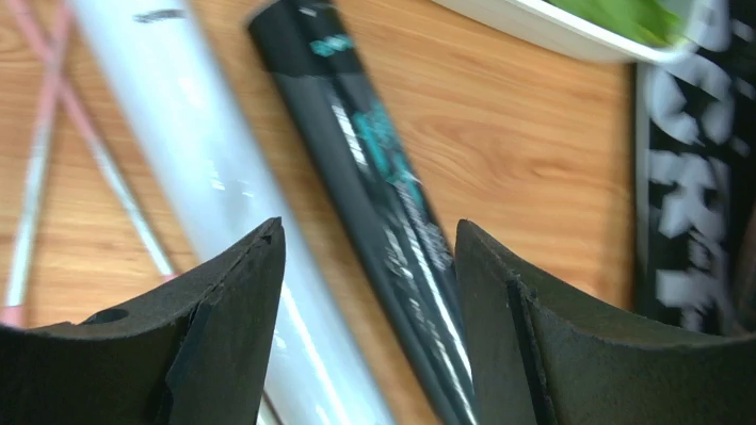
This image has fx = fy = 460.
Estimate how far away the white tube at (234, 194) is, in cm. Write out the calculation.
True span ~ 6.1 cm
Edge pixels: (179, 222), (273, 176)
Span in pixels = sqrt((273 - 179)**2 + (222 - 176)**2) = 105 px
Distance = focal length * true span / span in pixels = 460 * 6.1 / 105 = 26.7 cm
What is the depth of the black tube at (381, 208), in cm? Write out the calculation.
True span ~ 5.8 cm
Edge pixels: (343, 227), (422, 189)
Span in pixels = sqrt((422 - 343)**2 + (227 - 189)**2) = 88 px
Distance = focal length * true span / span in pixels = 460 * 5.8 / 88 = 30.3 cm
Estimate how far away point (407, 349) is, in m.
0.317
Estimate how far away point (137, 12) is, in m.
0.253
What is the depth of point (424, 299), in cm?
30.4
